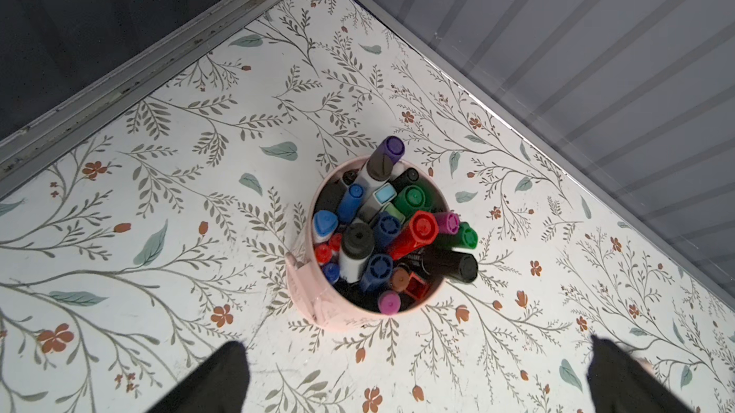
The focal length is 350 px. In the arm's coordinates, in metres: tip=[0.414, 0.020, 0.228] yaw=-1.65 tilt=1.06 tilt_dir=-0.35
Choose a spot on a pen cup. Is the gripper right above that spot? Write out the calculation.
Pen cup: pixel (340, 309)
Spot straight below the gripper: (291, 371)
Offset right in the image ≈ 0.007 m
Offset up in the image ≈ 0.027 m
Image right, in the arm's axes = (cos(yaw), sin(yaw)) = (cos(-1.65), sin(-1.65)) = (-0.079, -0.997)
Image up, in the arm's axes = (-sin(yaw), cos(yaw)) = (0.997, -0.079)
Move = offset right × image right + offset up × image up = 0.007 × (-0.079, -0.997) + 0.027 × (0.997, -0.079) = (0.026, -0.009) m
Goal = tip + move = (0.414, 0.020) + (0.026, -0.009) = (0.440, 0.011) m
Length of the move = √(0.026² + (-0.009)²) = 0.028 m
Lined up (within 0.02 m)? 0.028 ≥ 0.02, so no
